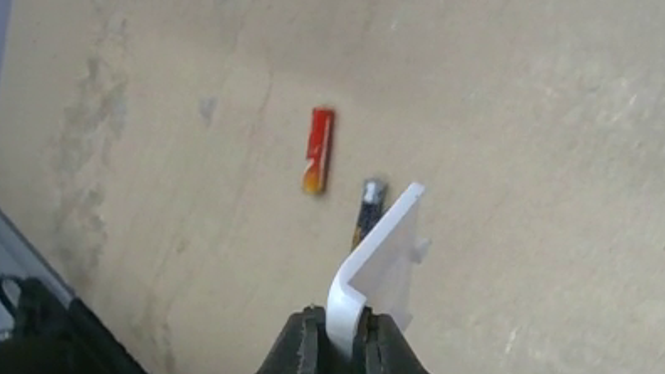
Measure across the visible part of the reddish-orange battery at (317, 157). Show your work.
Real size: about 4.3 cm
Opposite edges: (313, 194), (324, 107)
Apparent size = sqrt((324 - 313)^2 + (194 - 107)^2) = 88 px
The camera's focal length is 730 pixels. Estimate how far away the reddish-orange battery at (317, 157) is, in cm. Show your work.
Depth = focal length * real size / apparent size = 730 * 4.3 / 88 = 35.7 cm
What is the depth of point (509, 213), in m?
0.29
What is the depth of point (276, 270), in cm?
38.7
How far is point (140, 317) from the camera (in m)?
0.48
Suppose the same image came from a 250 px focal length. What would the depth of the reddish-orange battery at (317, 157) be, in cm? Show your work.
Depth = focal length * real size / apparent size = 250 * 4.3 / 88 = 12.2 cm
